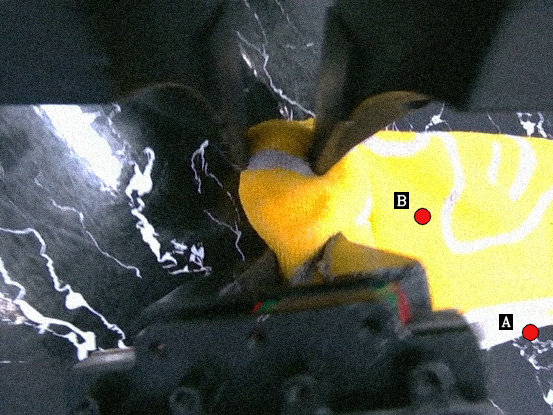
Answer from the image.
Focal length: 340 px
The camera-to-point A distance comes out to 23.0 centimetres.
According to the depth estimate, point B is 18.8 centimetres from the camera.
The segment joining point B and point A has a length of 13.1 centimetres.
